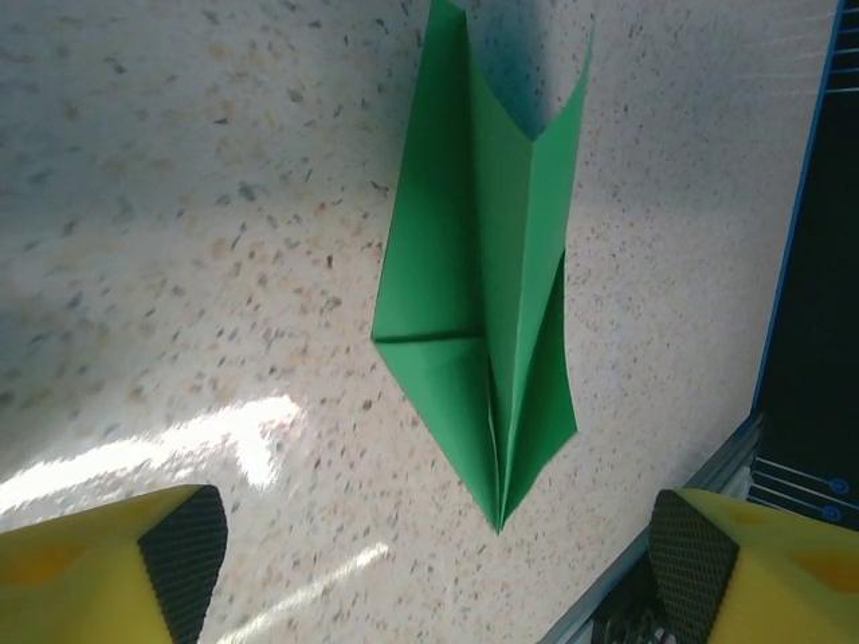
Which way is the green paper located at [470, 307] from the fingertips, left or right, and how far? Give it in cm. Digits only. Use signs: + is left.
-1.1
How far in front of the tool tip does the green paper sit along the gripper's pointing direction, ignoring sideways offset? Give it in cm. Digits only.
10.2
